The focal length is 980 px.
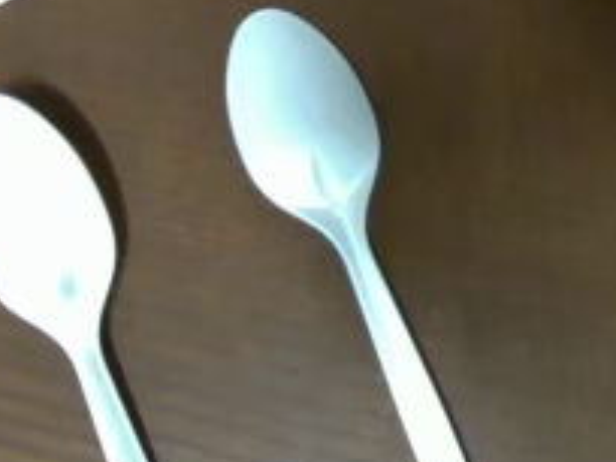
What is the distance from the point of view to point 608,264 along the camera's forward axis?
0.850 feet

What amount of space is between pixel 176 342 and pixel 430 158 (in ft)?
0.28

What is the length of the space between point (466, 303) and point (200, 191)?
7.8 centimetres

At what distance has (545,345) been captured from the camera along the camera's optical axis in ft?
0.85

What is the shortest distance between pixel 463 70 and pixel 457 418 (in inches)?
3.74

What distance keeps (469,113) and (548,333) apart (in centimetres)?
6.4

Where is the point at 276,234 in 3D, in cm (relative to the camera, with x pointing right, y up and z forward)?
(-0.8, -0.1, 27.3)

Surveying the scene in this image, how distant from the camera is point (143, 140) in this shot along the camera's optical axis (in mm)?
281

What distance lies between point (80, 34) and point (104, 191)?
0.04 meters

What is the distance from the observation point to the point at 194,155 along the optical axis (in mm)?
278

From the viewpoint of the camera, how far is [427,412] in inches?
10.22

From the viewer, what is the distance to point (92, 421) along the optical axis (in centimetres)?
27.3

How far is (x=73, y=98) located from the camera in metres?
0.28

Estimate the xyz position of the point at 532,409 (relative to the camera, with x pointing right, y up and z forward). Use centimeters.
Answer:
(6.1, -4.8, 25.7)

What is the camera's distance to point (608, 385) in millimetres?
255

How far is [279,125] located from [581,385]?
4.21 inches

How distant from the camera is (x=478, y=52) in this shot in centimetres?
27.1

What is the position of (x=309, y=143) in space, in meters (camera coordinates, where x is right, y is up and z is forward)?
(0.001, 0.023, 0.268)
